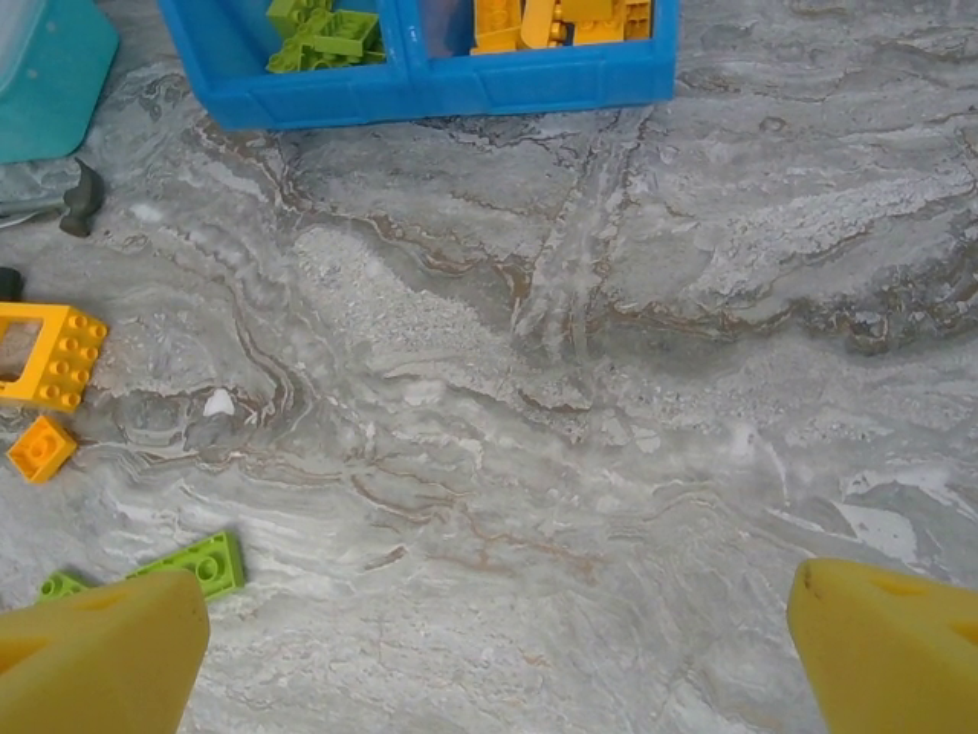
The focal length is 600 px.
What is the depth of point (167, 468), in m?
0.36
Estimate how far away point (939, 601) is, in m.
0.07
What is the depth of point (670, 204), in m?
0.35
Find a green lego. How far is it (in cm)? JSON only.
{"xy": [211, 558], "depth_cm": 31.9}
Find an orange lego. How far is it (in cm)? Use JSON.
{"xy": [52, 381], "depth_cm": 37.3}
